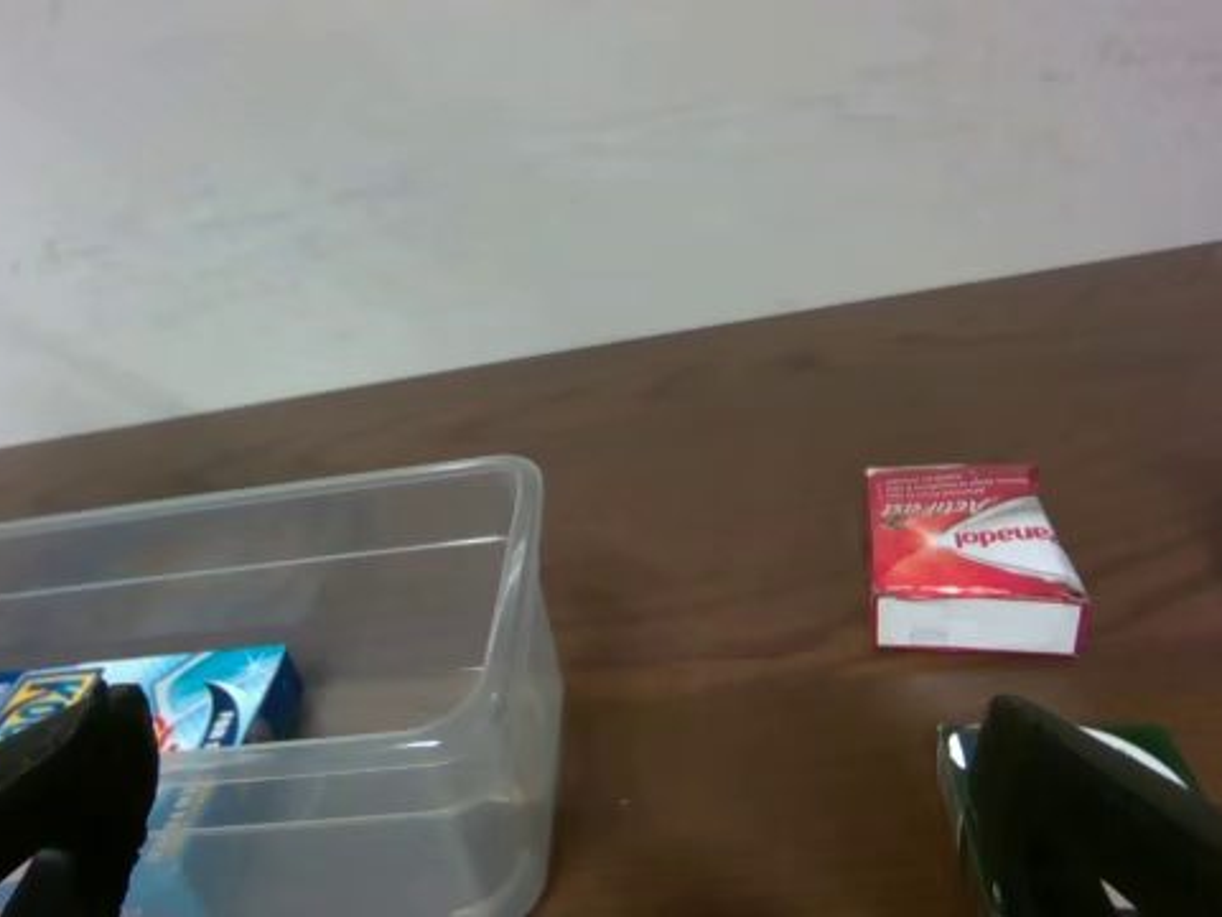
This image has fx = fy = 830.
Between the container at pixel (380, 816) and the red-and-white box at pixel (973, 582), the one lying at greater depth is the red-and-white box.
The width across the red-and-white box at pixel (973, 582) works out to 2.6 inches.
